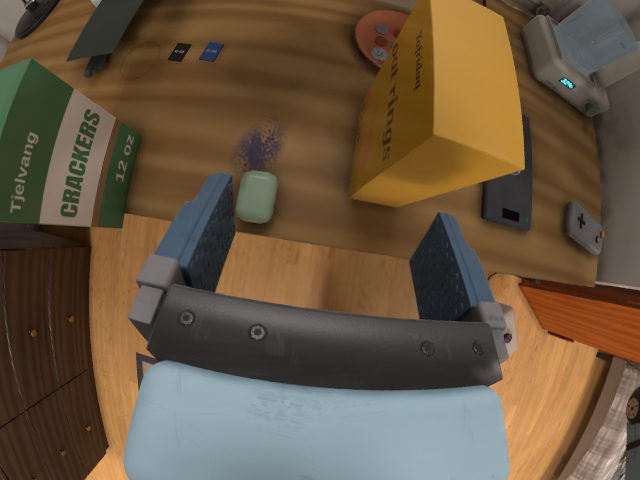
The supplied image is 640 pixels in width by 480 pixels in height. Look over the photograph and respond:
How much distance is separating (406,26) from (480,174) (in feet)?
0.404

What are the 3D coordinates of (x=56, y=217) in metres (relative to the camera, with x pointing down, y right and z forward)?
(-0.020, -0.234, 0.165)

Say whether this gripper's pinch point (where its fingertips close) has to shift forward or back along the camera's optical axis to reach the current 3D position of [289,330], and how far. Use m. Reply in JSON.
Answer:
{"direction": "back", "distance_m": 0.068}

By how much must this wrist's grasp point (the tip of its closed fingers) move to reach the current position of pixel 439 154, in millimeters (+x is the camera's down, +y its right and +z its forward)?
(-36, 56, -1)

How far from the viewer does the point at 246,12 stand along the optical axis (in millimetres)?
295

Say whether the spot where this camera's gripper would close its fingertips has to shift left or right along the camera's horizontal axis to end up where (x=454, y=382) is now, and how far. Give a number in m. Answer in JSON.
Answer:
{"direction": "right", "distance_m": 0.029}

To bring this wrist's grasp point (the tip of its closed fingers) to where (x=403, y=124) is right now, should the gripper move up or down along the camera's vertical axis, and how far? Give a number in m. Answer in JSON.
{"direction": "up", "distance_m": 0.060}

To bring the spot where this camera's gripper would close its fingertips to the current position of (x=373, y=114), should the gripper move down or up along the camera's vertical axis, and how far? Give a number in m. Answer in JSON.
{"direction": "up", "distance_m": 0.108}

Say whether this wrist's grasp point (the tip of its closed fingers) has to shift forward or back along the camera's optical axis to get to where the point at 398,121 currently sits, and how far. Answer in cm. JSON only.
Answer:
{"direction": "forward", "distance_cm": 2.9}

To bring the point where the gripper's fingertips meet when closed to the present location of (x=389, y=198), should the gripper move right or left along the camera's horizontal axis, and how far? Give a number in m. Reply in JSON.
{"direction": "right", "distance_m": 0.064}

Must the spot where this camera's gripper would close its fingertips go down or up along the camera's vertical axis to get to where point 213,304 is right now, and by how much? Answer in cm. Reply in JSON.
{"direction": "down", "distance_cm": 2.4}

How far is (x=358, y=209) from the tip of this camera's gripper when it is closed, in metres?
0.185

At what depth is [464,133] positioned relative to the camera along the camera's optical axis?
0.111 meters

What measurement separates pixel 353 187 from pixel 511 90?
18.7 centimetres

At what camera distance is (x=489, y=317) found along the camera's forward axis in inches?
3.17

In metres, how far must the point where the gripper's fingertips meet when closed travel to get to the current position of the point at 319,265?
0.934

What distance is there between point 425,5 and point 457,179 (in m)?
0.117

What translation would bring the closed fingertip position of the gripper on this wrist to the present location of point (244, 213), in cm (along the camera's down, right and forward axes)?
(-1.9, -8.4, 14.5)

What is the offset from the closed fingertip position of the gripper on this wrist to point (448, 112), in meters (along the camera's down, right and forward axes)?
(-0.051, 0.054, -0.021)

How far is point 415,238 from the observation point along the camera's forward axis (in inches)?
12.46
